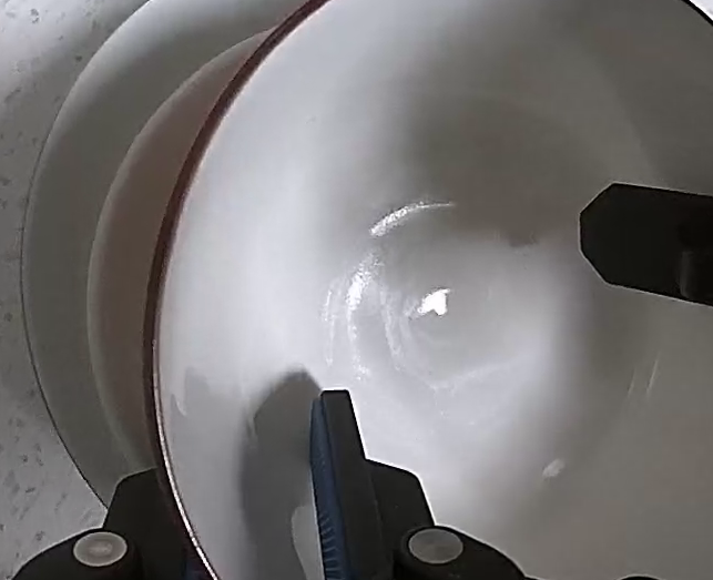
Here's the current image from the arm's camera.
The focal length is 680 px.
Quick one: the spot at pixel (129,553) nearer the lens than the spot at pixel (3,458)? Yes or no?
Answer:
Yes
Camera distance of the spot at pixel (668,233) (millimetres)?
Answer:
127mm
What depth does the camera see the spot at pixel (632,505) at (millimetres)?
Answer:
141mm
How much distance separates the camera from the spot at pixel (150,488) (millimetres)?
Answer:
92mm
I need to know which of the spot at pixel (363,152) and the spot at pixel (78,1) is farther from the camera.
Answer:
The spot at pixel (78,1)
